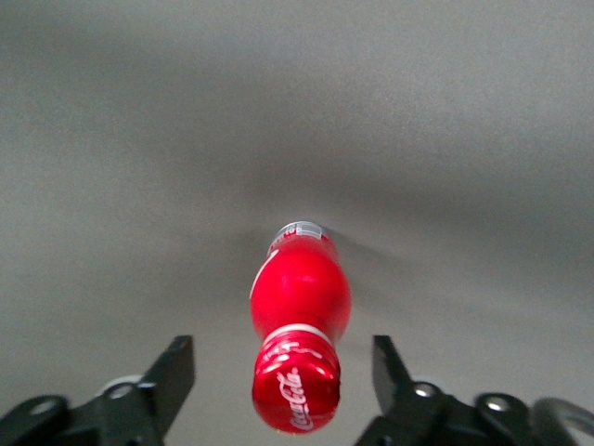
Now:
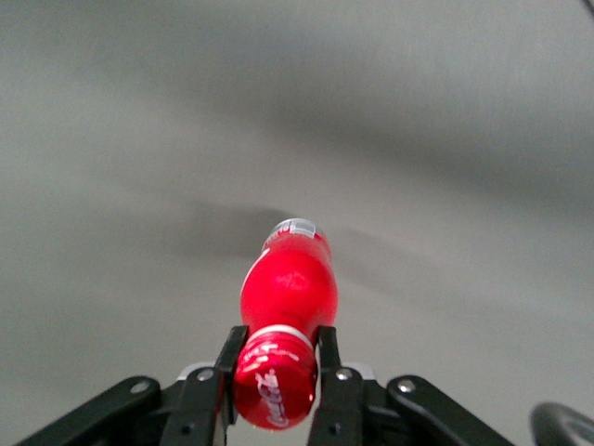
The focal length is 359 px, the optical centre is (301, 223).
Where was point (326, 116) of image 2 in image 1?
[320, 168]
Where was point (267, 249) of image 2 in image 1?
moved
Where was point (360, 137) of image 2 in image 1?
[364, 191]
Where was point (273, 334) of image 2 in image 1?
moved
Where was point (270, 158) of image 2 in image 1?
[254, 223]
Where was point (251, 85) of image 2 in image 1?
[226, 137]
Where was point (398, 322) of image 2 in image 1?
hidden
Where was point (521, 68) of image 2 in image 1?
[553, 95]
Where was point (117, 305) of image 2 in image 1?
hidden
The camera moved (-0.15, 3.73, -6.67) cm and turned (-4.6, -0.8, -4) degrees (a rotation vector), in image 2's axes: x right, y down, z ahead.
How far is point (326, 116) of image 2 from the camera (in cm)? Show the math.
Same point in image 1: (320, 168)
Lens distortion: small
Without the rotation = (320, 168) rotated by (4.6, 0.8, 4) degrees = (330, 140)
Shift in y = 140 - 116 = 24 px
Pixels from centre = 140 - 223 = -83 px
Depth = (focal length * move down - pixels from centre * move ahead) / shift = (359 * 3.73 - (-83) * (-6.67)) / 24 = (1339.07 - 553.61) / 24 = 785.46 / 24 = 32.7 cm
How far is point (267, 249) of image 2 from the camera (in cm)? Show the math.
Same point in image 1: it moved, so can't triangulate
Depth ~ 20.5 cm
